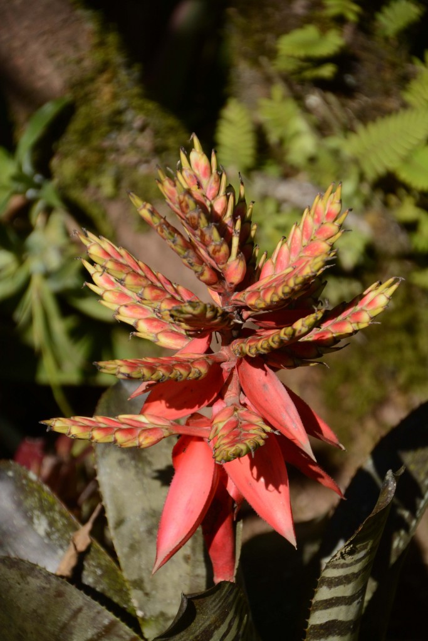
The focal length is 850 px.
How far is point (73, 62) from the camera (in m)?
0.655
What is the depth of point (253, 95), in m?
0.712
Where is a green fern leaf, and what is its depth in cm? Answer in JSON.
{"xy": [287, 127], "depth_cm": 68.1}
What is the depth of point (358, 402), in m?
0.615
